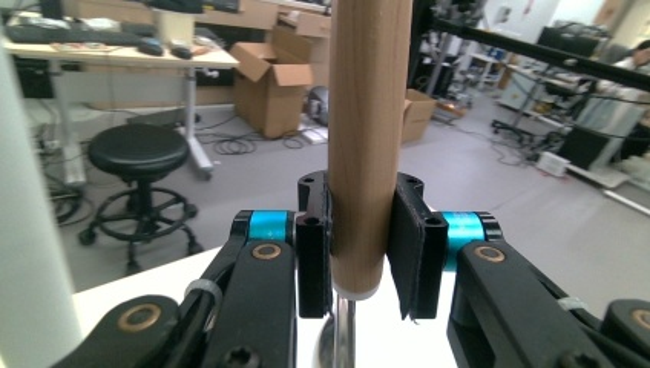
Check whether the distance from the camera to pixel (462, 180) exceeds 11ft.
nope

Figure out whether pixel (101, 152) or pixel (247, 163) is nearer the camera. Answer in a sentence.
Of pixel (101, 152) and pixel (247, 163), the one nearer the lens is pixel (101, 152).

Depth check: which is nearer the camera, pixel (517, 120) or pixel (278, 28)? Answer in a sentence.
Between pixel (517, 120) and pixel (278, 28), the one closer to the camera is pixel (278, 28).

Is pixel (311, 138) more in the foreground than pixel (629, 193)?
yep

